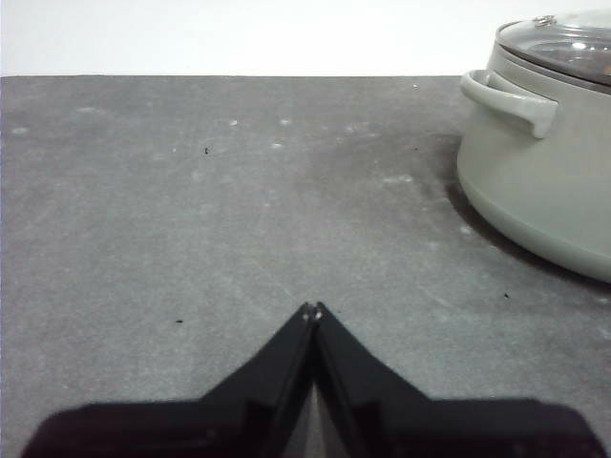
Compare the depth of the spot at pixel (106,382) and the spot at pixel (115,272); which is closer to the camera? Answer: the spot at pixel (106,382)
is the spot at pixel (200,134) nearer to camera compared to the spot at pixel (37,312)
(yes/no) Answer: no
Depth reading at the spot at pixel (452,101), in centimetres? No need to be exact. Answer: 64cm
